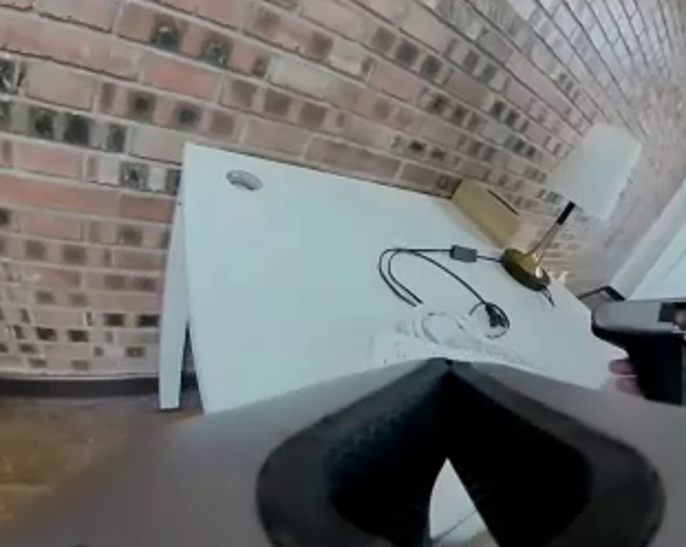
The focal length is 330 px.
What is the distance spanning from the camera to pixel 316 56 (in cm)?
49.8

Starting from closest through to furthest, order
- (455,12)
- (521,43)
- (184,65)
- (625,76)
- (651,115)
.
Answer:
(184,65), (455,12), (521,43), (625,76), (651,115)

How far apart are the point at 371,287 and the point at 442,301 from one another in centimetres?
11.5

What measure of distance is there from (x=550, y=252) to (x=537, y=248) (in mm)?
1078

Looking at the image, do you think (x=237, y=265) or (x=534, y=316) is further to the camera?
(x=534, y=316)

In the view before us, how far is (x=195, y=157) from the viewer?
1.690 feet

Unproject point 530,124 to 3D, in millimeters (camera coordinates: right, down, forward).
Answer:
(532, -427, 792)

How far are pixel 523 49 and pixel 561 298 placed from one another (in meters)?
0.619

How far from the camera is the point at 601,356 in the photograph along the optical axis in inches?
20.46

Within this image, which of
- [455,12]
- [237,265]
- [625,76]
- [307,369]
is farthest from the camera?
[625,76]

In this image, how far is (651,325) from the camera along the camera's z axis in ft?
0.689

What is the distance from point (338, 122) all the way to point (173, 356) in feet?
2.142

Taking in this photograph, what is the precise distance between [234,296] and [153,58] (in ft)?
1.232

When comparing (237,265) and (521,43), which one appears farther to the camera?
(521,43)

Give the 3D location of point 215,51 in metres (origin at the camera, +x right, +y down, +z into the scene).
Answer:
(-0.214, -0.320, 0.445)

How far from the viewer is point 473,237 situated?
735mm

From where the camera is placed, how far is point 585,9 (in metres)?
0.544

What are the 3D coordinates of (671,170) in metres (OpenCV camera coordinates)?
(2.641, -0.739, 1.767)

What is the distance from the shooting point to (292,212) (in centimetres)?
51.6

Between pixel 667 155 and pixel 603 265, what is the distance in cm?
114.0

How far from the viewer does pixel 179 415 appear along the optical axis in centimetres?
94.1

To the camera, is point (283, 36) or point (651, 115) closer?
point (283, 36)

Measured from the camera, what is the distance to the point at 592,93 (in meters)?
0.789
